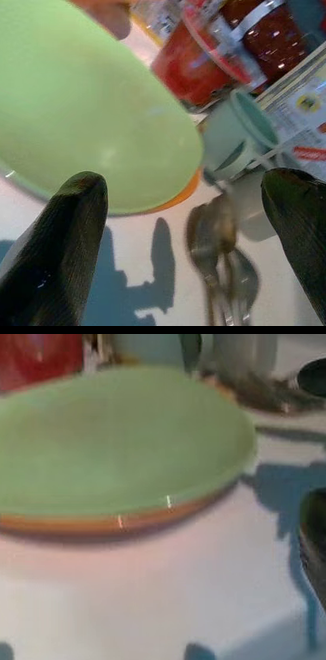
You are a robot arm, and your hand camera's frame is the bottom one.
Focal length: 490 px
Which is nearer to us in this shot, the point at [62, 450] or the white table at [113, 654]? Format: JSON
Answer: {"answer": "white table at [113, 654]"}
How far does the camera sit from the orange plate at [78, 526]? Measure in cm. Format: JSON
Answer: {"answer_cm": 24.2}
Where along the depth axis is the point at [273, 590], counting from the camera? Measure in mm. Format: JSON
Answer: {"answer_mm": 232}
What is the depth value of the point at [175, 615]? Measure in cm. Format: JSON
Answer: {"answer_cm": 21.9}
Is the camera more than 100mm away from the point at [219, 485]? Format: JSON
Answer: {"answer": true}
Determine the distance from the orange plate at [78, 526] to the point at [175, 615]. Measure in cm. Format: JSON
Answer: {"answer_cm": 6.5}
